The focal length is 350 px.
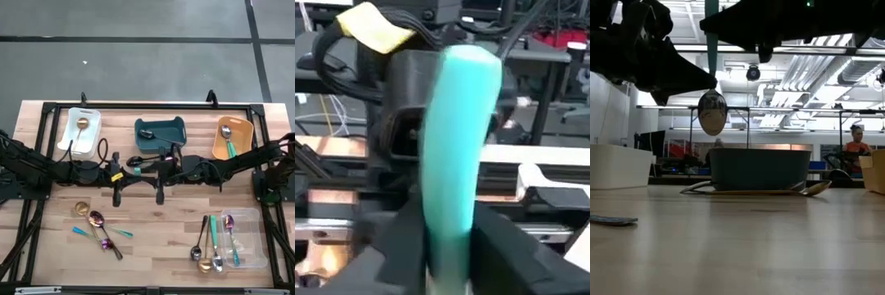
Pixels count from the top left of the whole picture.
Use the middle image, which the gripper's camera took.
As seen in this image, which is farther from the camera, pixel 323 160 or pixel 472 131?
pixel 323 160

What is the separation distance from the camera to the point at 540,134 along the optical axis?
8.151 ft

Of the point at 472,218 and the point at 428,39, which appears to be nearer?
the point at 472,218

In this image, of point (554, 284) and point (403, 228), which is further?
point (403, 228)

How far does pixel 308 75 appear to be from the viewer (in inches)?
32.29

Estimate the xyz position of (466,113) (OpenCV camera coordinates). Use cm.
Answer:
(0.5, -0.7, 7.5)

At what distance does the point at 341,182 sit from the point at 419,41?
347 mm

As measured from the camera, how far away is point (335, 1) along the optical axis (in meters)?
2.762

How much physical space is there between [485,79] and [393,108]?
0.319 feet

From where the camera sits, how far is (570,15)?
2.464m

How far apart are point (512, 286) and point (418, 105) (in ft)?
0.337

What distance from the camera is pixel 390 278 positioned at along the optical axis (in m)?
0.061

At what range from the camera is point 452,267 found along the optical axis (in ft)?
0.297

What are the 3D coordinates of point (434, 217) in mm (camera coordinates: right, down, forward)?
(-2, 17, 86)

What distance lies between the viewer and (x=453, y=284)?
0.092m

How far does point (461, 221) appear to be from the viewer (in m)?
0.087

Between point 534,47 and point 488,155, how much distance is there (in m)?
0.404
